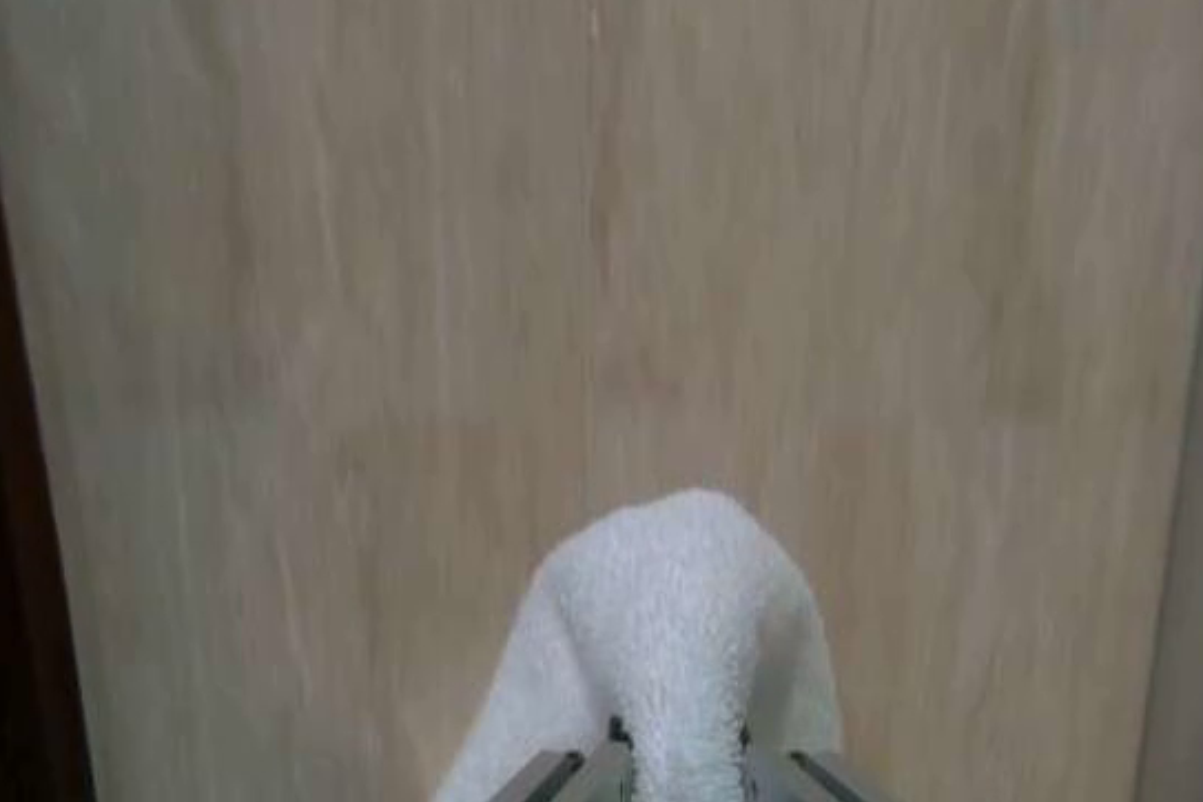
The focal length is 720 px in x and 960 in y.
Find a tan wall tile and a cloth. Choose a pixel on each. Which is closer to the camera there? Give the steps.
Tan wall tile: pixel (585, 286), depth: about 29.9 cm
Cloth: pixel (665, 634), depth: about 19.0 cm
Comparison: 19.0 < 29.9
Closer to the camera: cloth
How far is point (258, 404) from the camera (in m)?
0.309
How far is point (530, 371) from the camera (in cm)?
30.6
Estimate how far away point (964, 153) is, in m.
0.290
